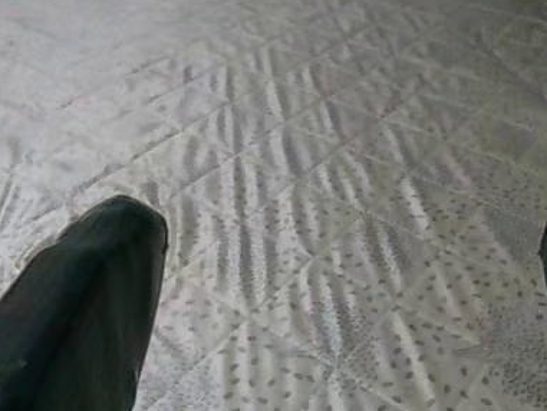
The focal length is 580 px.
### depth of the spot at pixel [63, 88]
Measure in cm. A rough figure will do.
89 cm

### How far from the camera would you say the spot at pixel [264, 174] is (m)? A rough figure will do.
0.71 m

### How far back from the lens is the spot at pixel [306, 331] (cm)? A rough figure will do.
53 cm

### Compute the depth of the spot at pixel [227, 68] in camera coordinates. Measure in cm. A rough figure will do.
92 cm

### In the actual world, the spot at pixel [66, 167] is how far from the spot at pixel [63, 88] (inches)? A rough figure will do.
8 in

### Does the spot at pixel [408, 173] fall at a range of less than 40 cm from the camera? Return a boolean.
false

